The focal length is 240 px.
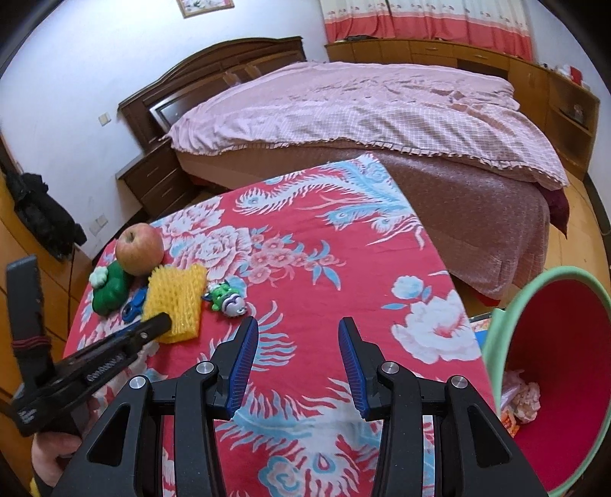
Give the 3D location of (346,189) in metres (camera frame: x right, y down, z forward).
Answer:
(0.056, -0.087, 0.274)

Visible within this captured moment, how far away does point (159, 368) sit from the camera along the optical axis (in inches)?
7.21

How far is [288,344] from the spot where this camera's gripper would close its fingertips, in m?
0.05

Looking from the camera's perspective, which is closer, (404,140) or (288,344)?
(288,344)

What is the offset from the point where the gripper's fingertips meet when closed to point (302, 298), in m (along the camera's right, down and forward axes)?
(0.001, -0.006, 0.066)

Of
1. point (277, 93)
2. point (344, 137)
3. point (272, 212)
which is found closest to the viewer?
point (272, 212)

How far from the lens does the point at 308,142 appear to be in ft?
2.11

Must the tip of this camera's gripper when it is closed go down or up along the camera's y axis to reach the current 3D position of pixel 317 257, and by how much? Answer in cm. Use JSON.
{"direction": "up", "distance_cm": 4.0}

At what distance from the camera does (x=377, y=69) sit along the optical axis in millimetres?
1245

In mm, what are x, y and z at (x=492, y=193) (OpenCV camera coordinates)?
(418, -148, 369)

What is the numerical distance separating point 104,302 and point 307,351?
11.41 inches

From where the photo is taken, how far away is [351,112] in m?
0.59

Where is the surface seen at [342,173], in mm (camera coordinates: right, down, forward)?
(57, -119, 300)

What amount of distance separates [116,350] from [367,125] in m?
0.68

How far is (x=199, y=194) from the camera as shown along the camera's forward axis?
160.4cm

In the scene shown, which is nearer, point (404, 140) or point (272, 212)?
point (272, 212)

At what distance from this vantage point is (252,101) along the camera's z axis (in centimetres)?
119.2

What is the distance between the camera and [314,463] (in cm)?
11.1

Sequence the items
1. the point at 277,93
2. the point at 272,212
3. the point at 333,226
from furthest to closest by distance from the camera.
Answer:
the point at 277,93 → the point at 272,212 → the point at 333,226

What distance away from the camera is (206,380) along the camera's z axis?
0.07 meters

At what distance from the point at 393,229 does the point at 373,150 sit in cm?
41.7

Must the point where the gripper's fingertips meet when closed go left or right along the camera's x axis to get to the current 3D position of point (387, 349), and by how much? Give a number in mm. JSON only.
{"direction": "right", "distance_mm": 59}

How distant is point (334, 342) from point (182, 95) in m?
2.06

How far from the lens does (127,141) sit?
1283 mm

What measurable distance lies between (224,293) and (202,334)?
4.6 centimetres

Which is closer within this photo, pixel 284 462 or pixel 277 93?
pixel 284 462

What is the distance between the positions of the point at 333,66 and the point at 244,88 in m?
0.87
